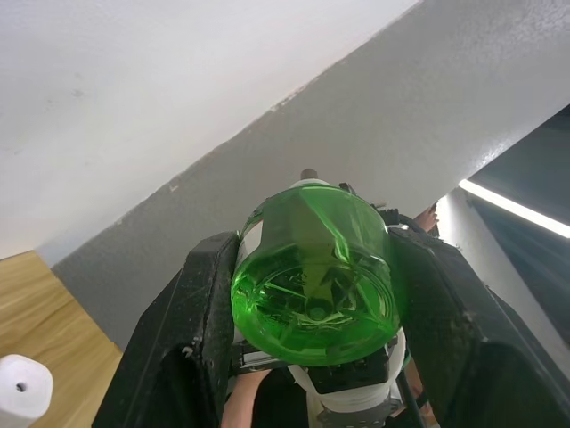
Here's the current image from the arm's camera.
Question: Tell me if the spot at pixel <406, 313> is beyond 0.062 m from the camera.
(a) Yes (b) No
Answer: (a)

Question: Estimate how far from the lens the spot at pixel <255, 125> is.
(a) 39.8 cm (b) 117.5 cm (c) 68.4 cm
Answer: (c)

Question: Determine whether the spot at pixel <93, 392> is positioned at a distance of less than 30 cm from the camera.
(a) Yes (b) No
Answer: (b)

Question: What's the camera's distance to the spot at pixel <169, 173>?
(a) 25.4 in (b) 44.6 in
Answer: (a)

